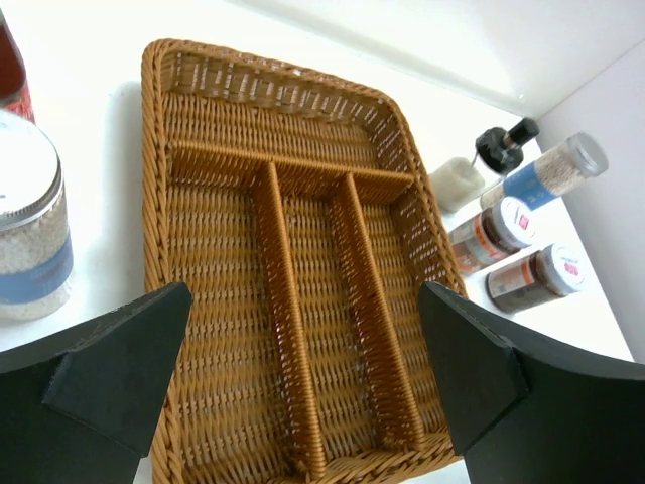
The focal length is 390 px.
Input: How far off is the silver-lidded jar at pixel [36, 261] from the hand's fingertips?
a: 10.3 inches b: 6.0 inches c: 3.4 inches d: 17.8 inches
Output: b
